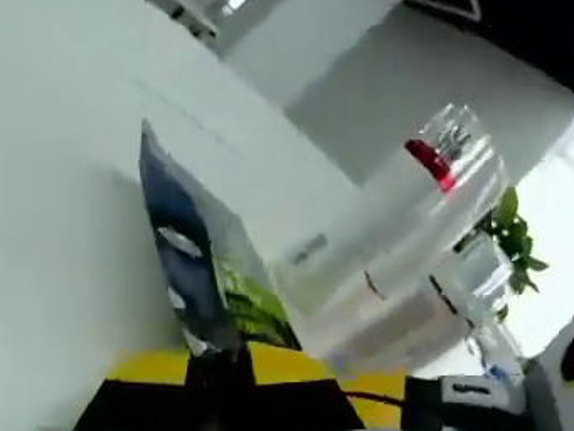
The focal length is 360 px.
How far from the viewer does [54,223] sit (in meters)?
0.109

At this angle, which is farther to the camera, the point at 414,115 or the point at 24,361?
the point at 414,115

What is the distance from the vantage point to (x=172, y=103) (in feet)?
1.007

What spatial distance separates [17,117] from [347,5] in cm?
292.7

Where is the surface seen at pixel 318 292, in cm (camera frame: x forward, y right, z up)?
(22.9, 2.2, -5.0)

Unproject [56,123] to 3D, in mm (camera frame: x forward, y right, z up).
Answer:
(143, -111, 44)

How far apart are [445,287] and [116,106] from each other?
22.9cm

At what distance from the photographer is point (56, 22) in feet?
0.689

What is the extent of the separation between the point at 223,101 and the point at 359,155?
109.05 inches

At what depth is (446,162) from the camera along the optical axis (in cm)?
20.3

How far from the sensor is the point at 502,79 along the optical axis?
8.096 ft

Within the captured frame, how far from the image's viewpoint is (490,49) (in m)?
2.614

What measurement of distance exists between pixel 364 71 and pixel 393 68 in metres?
0.331

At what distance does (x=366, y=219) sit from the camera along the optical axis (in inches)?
8.42

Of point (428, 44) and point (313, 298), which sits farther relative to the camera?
point (428, 44)

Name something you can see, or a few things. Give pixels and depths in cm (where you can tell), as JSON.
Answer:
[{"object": "sachet", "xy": [187, 253]}, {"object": "white bottles", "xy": [440, 152], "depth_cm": 20.3}, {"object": "green plant", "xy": [515, 236], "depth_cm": 80.1}]

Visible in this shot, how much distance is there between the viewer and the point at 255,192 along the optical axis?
1.051ft

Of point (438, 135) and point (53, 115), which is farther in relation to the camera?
point (438, 135)
